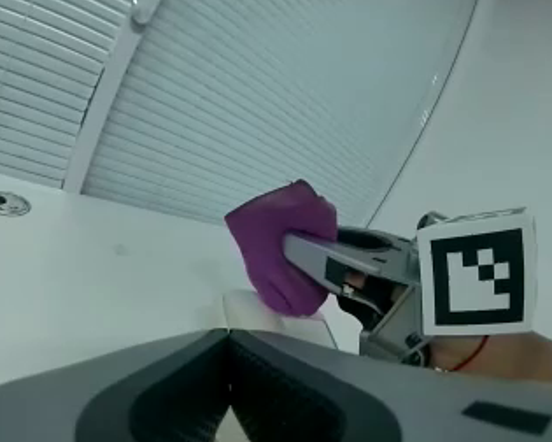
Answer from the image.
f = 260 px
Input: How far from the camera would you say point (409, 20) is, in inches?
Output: 27.7 inches
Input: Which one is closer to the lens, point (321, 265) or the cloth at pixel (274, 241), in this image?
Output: Point (321, 265)
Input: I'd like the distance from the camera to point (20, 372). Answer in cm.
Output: 14.6 centimeters
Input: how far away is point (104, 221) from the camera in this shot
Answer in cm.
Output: 40.0 centimeters
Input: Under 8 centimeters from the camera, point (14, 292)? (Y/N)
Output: N
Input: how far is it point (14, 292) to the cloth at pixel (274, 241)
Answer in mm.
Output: 284 millimeters
